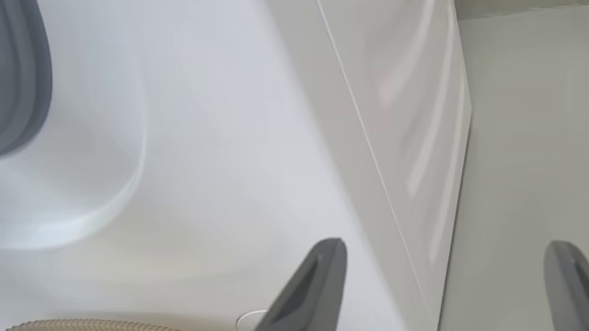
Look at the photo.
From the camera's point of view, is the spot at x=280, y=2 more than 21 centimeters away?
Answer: yep
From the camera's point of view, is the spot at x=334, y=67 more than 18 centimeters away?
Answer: yep
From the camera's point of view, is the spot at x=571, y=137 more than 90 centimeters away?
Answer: nope
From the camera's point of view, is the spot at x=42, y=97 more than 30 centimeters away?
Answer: yep
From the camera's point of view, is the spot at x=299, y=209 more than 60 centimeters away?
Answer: nope
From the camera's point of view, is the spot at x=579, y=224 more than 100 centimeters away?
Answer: nope
